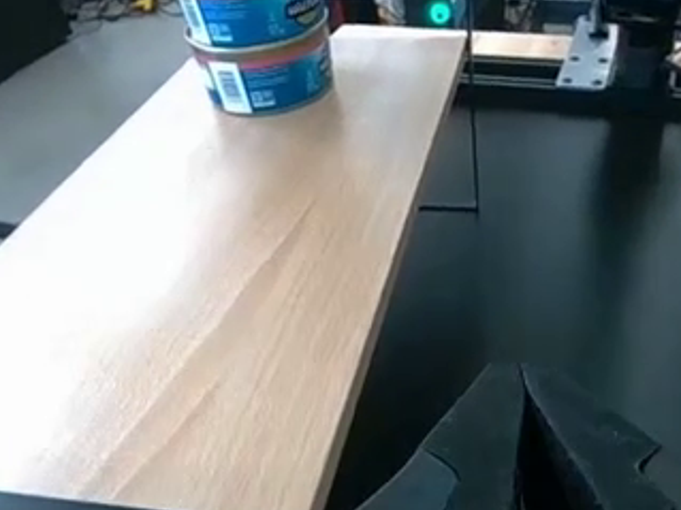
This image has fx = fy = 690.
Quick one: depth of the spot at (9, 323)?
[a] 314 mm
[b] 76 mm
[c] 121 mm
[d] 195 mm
[a]

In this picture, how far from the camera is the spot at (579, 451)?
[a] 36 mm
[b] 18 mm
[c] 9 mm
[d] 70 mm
[d]

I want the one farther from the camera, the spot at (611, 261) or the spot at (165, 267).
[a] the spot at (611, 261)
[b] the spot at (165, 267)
[a]

